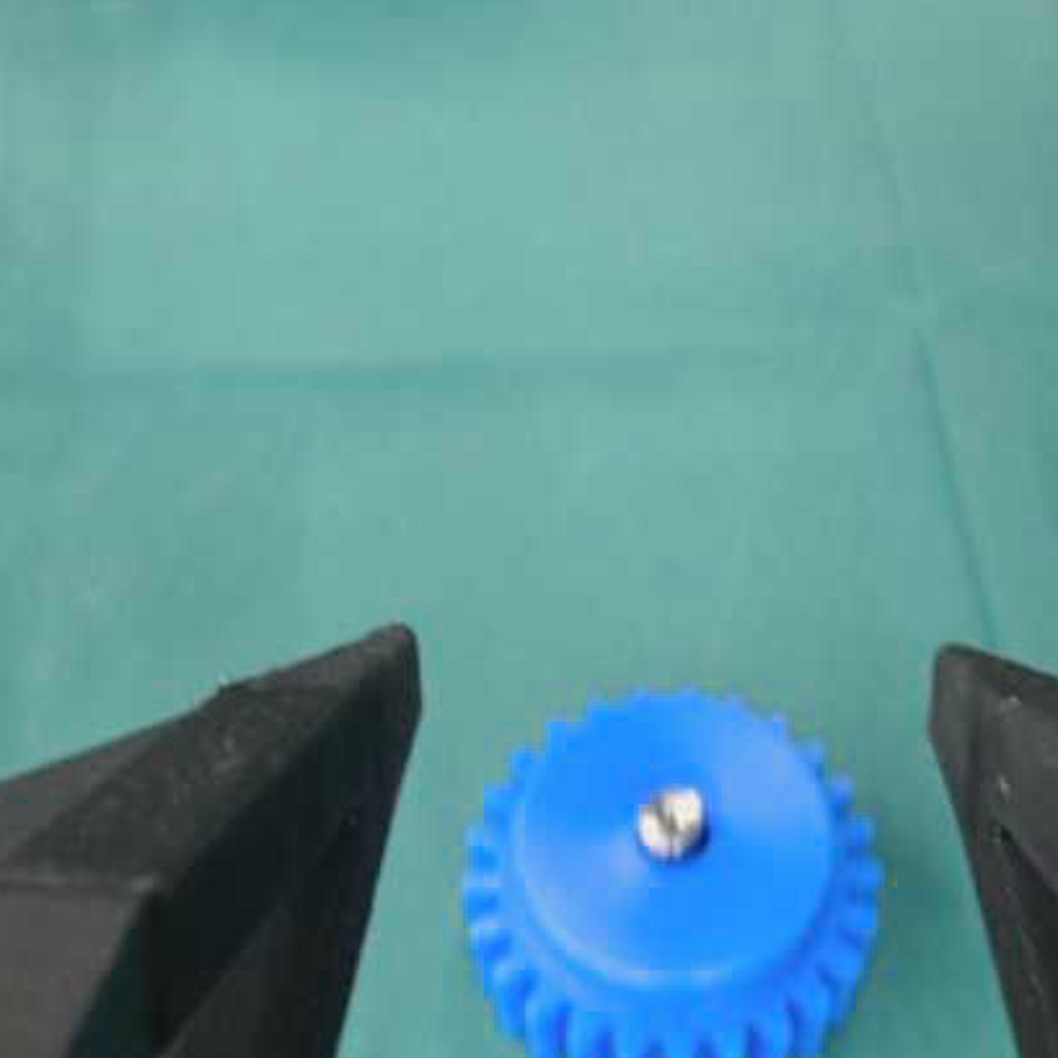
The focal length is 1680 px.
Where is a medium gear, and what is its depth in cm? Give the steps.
Location: (671, 898)
Opposite edges: (469, 829), (864, 969)
Size in the image = √((864 − 469)² + (969 − 829)²) = 419 px
True size ≈ 7.9 cm
Depth = focal length × true size ÷ size in the image = 1680 × 7.9 ÷ 419 = 31.7 cm
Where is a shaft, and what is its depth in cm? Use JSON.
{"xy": [673, 821], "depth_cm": 30.6}
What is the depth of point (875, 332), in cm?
44.0
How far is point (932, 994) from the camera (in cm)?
33.7
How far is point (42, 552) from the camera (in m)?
0.395
